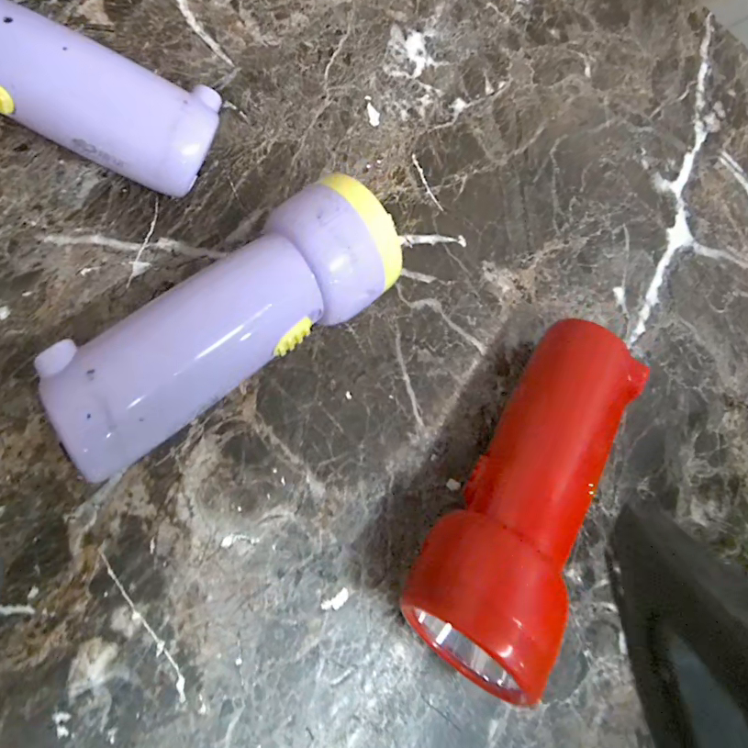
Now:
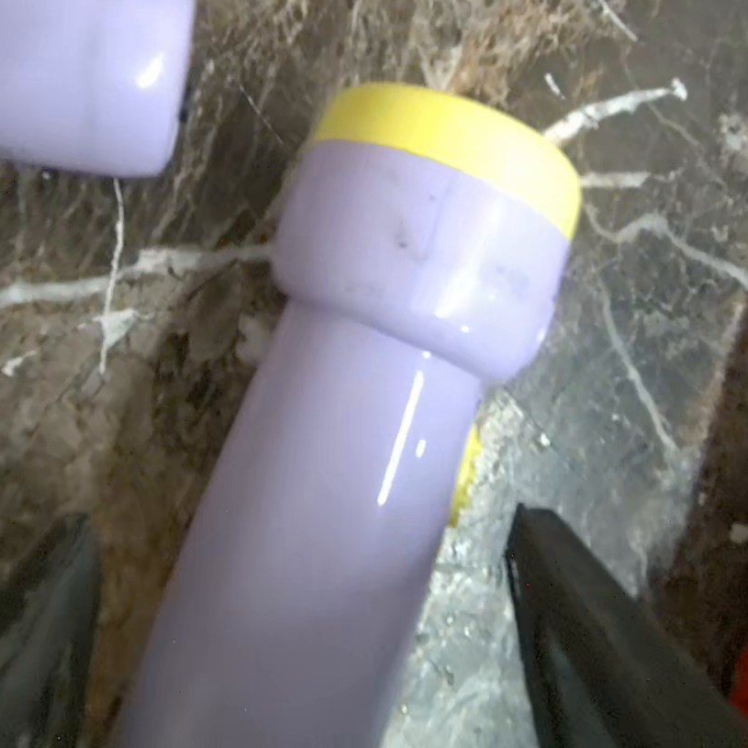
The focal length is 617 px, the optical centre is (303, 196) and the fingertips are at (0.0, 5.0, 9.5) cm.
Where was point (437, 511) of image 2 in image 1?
[276, 341]
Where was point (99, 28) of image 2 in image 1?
[176, 124]
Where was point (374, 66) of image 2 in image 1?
[298, 185]
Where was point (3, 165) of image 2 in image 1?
[107, 179]
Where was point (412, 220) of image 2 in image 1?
[326, 211]
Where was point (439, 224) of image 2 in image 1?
[337, 218]
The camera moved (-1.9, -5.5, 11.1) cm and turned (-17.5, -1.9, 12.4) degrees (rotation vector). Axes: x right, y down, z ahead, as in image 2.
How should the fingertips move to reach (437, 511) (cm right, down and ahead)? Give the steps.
Same point in image 1: (276, 341)
Lens distortion: small
Corrected for the turn = (276, 341) rotated by (17.5, 1.9, -12.4) degrees = (308, 151)
Parallax in y = 151 − 511 = -360 px
Pixels from centre = 151 − 196 = -45 px
Depth = (focal length × move down − pixels from centre × move ahead) ÷ parallax = (617 × (-5.5) − (-45) × 11.1) ÷ (-360) = (-3393.5 − (-499.5)) ÷ (-360) = -2894 ÷ (-360) = 8.0 cm
Right of the camera ≈ 1.7 cm
Down from the camera ≈ 3.8 cm
From the fingertips = (right, down, depth) − fingertips = (1.7, 3.8, 8.0) − (0.0, 5.0, 9.5) = (1.7, -1.2, -1.5) cm
Would the fingertips close on that exact spot? maybe
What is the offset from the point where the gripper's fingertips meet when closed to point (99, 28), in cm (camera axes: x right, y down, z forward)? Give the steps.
Same point in image 1: (176, 124)
Lens distortion: small
Corrected for the turn = (176, 124) rotated by (17.5, 1.9, -12.4) degrees = (153, -48)
Parallax in y = -48 − 28 = -76 px
Pixels from centre = -48 − 196 = -244 px
Depth = (focal length × move down − pixels from centre × move ahead) ÷ parallax = (617 × (-5.5) − (-244) × 11.1) ÷ (-76) = (-3393.5 − (-2708.4)) ÷ (-76) = -685.1 ÷ (-76) = 9.0 cm
Right of the camera = (x − centre x) × depth ÷ focal length = (99 − 303) × 9.0 ÷ 617 = -3.0 cm
Down from the camera = (y − centre y) × depth ÷ focal length = (28 − 196) × 9.0 ÷ 617 = -2.5 cm
From the fingertips = (right, down, depth) − fingertips = (-3.0, -2.5, 9.0) − (0.0, 5.0, 9.5) = (-3.0, -7.5, -0.5) cm
Would the fingertips close on that exact spot? no
